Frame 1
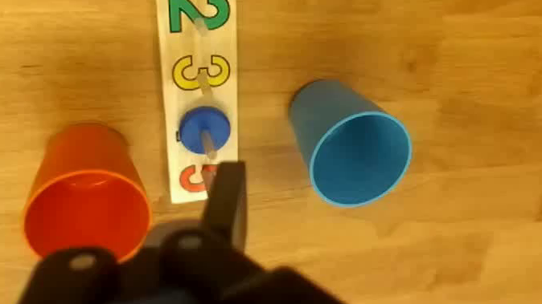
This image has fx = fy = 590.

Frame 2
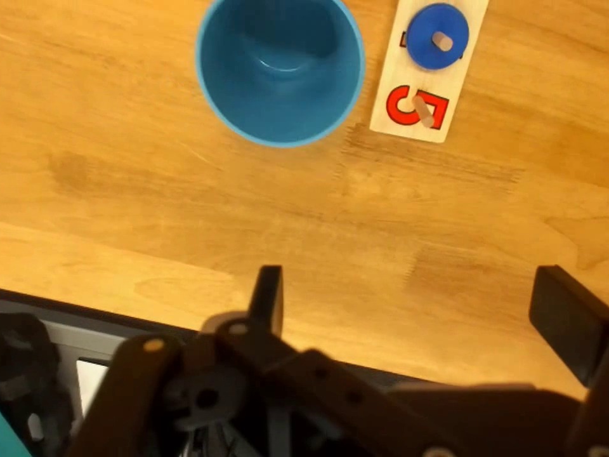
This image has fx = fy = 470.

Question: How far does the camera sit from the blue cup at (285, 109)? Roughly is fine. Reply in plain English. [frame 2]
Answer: I'd say 12 inches.

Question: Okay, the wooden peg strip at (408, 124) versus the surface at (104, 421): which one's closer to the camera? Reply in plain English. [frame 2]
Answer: The nearer one is the surface at (104, 421).

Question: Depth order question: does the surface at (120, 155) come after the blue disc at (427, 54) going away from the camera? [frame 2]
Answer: yes

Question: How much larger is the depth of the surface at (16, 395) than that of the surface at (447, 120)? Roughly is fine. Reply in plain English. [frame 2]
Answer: Just about 19 inches.

